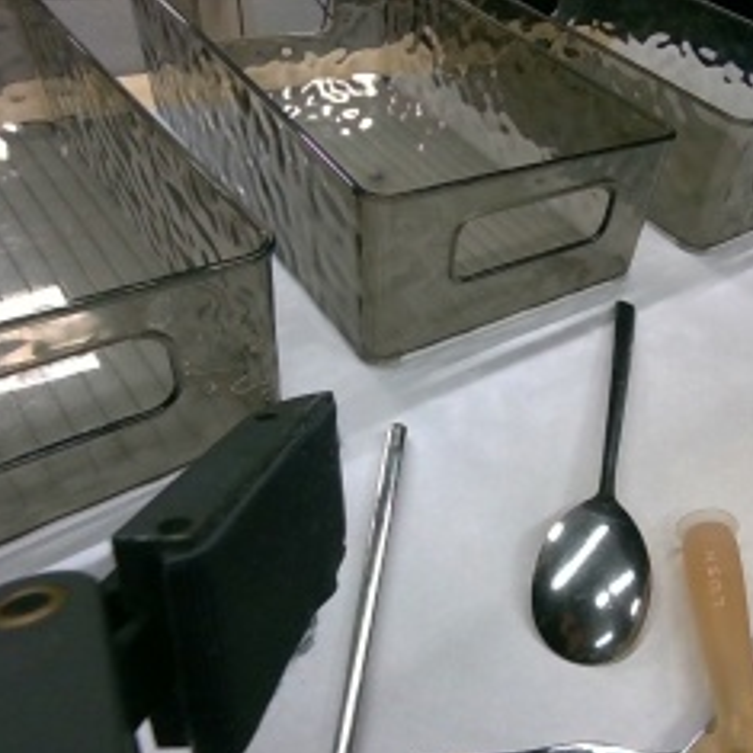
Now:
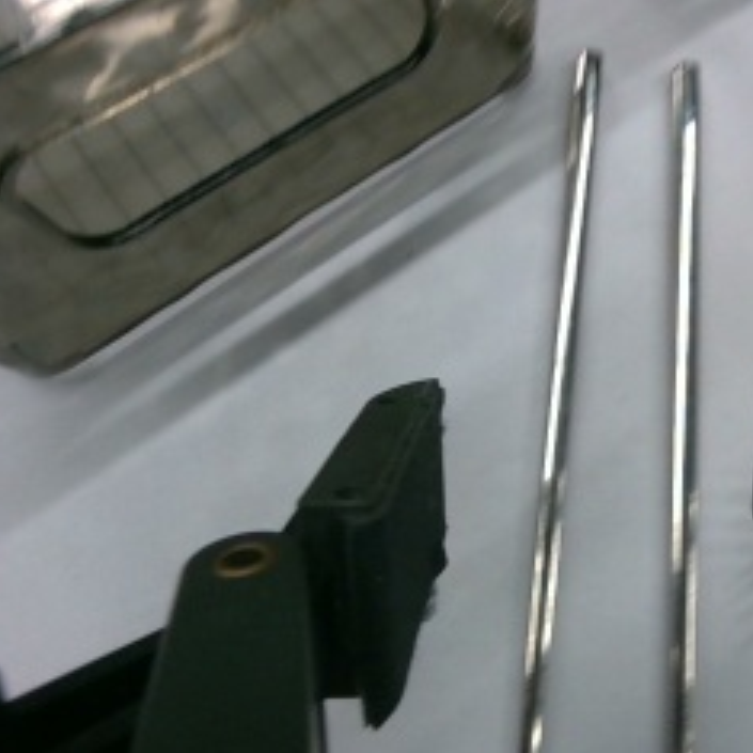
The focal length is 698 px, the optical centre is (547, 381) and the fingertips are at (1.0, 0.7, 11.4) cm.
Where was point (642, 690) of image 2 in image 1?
out of view
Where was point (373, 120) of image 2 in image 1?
[135, 448]
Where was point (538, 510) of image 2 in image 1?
out of view
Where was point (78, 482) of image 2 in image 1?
out of view
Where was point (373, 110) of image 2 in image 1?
[135, 440]
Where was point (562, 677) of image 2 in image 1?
out of view
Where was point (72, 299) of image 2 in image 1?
out of view
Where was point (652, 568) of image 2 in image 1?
out of view
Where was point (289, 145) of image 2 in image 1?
[53, 455]
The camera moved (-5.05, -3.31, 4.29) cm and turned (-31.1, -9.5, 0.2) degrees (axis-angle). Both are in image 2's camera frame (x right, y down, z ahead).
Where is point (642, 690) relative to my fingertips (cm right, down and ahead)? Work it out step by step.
Match in image 1: out of view, so can't triangulate
Depth by eye ≈ 14.9 cm
Right of the camera = (x - centre x) * depth / focal length = (642 - 547) * 14.9 / 698 = 2.0 cm
Down from the camera = (y - centre y) * depth / focal length = (690 - 381) * 14.9 / 698 = 6.6 cm
Offset = (right, down, depth) - fingertips = (2.0, 6.6, 14.9) - (1.0, 0.7, 11.4) = (1.0, 5.9, 3.5) cm
Between the fingers? no
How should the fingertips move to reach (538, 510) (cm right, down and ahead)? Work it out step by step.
Match in image 1: out of view, so can't triangulate
Depth by eye ≈ 15.8 cm
Right of the camera = (x - centre x) * depth / focal length = (538 - 547) * 15.8 / 698 = -0.2 cm
Down from the camera = (y - centre y) * depth / focal length = (510 - 381) * 15.8 / 698 = 2.9 cm
Offset = (right, down, depth) - fingertips = (-0.2, 2.9, 15.8) - (1.0, 0.7, 11.4) = (-1.2, 2.2, 4.4) cm
Between the fingers? no
